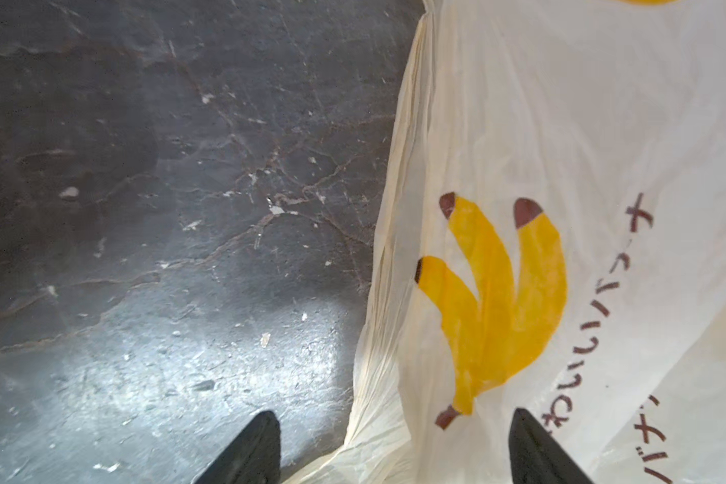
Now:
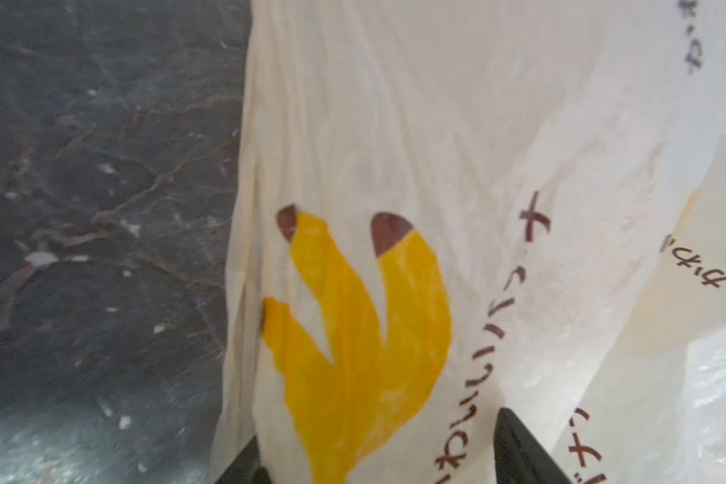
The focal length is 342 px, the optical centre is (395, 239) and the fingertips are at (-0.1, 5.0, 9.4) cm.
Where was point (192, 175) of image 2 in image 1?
[356, 167]
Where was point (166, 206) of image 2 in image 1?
[340, 186]
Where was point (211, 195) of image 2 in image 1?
[365, 181]
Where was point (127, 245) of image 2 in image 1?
[318, 208]
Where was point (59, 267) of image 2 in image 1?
[284, 216]
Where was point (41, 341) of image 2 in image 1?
[271, 258]
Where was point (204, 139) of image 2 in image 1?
[366, 144]
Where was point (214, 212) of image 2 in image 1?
[366, 193]
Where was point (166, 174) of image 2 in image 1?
[342, 165]
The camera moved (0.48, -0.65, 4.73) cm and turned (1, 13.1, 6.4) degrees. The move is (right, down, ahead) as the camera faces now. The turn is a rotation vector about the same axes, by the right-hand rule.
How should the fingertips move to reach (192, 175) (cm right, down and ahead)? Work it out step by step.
Match in image 1: (356, 167)
Lens distortion: small
Without the rotation = (356, 167) rotated by (-1, -13.1, -6.4) degrees = (266, 179)
Parallax in x = 266 - 192 = 74 px
Pixels from centre = 266 - 395 = -129 px
Depth = (focal length · move right - pixels from centre · move ahead) / parallax = (342 · 0.48 - (-129) · 4.73) / 74 = (164.16 - (-610.17)) / 74 = 774.33 / 74 = 10.5 cm
Right of the camera ≈ -6.2 cm
Down from the camera ≈ -1.8 cm
From the fingertips = (right, down, depth) - fingertips = (-6.2, -1.8, 10.5) - (-0.1, 5.0, 9.4) = (-6.1, -6.8, 1.1) cm
Between the fingers? no
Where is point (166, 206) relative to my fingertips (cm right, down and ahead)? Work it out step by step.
Match in image 1: (340, 186)
Lens distortion: small
Without the rotation = (340, 186) rotated by (-1, -13.1, -6.4) degrees = (250, 200)
Parallax in x = 250 - 166 = 84 px
Pixels from centre = 250 - 395 = -145 px
Depth = (focal length · move right - pixels from centre · move ahead) / parallax = (342 · 0.48 - (-145) · 4.73) / 84 = (164.16 - (-685.85)) / 84 = 850.01 / 84 = 10.1 cm
Right of the camera = (x - centre x) · depth / focal length = (166 - 395) · 10.1 / 342 = -6.8 cm
Down from the camera = (y - centre y) · depth / focal length = (206 - 239) · 10.1 / 342 = -1.0 cm
From the fingertips = (right, down, depth) - fingertips = (-6.8, -1.0, 10.1) - (-0.1, 5.0, 9.4) = (-6.7, -6.0, 0.7) cm
Between the fingers? no
